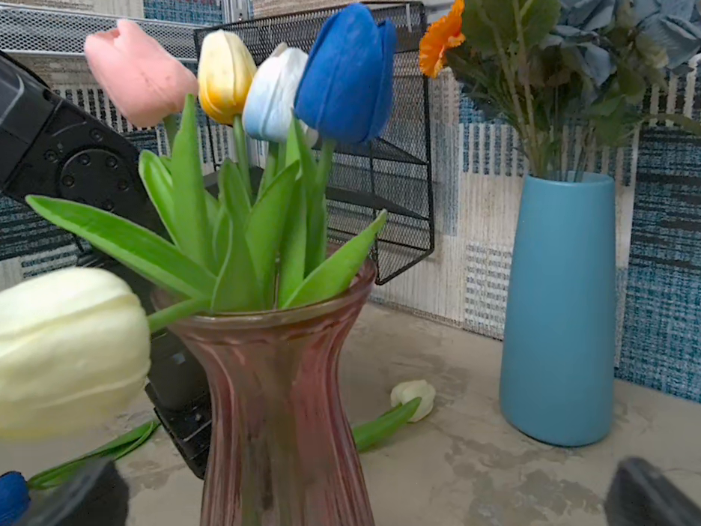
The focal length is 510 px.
**Question:** If you rescaled a life-size picture of the blue tulip at (346,88) to the real size of the tall blue vase at (561,315), would it get smaller?
**Answer:** no

**Question:** A robot reported the blue tulip at (346,88) as the less distant object compared with the yellow tulip at (226,63). Was that report accurate?
**Answer:** yes

**Question:** Which half of the picture would contain the pink tulip at (141,75), right or left, after a flip that keeps the top and bottom edges where they are?
**Answer:** right

**Question:** If someone assumed the tall blue vase at (561,315) was exactly as large as the blue tulip at (346,88), would they underestimate or overestimate the size of the tall blue vase at (561,315)?
**Answer:** underestimate

**Question:** To push the yellow tulip at (226,63) away from the tall blue vase at (561,315), which side of the yellow tulip at (226,63) does my hand go on, right or left, from the camera's view?
**Answer:** right

**Question:** Would shifting the pink tulip at (141,75) a little to the left in the picture bring it closer to the tall blue vase at (561,315) there?
**Answer:** no

